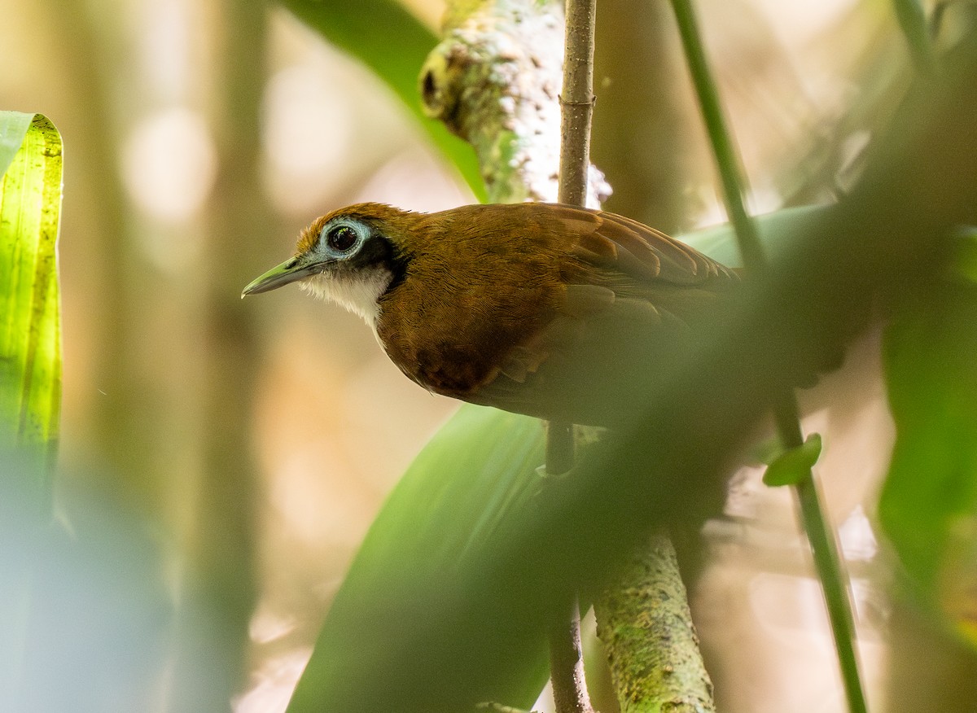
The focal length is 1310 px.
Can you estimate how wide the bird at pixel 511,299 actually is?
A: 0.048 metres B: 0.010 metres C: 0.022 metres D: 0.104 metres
A: 0.048 metres
